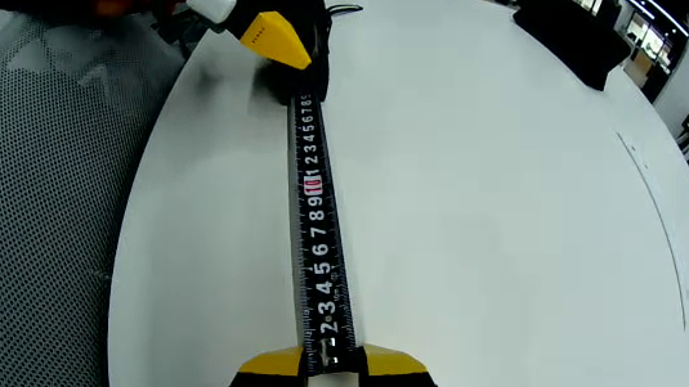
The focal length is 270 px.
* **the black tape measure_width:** 2.6 centimeters
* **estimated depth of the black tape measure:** 12.5 centimeters
